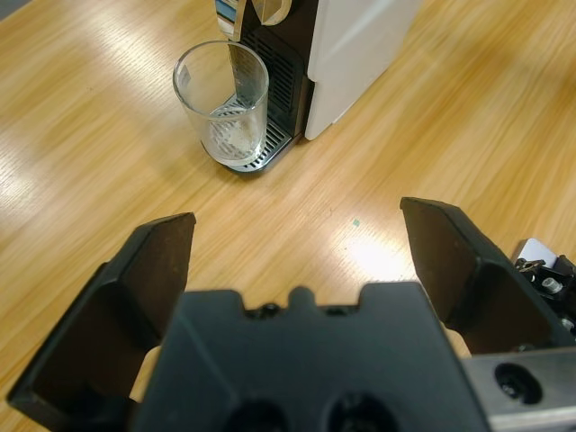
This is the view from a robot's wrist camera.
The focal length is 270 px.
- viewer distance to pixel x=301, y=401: 4.0 cm
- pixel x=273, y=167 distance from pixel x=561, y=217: 37.4 cm
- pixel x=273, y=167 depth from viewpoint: 30.6 cm
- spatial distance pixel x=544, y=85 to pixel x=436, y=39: 17.8 cm
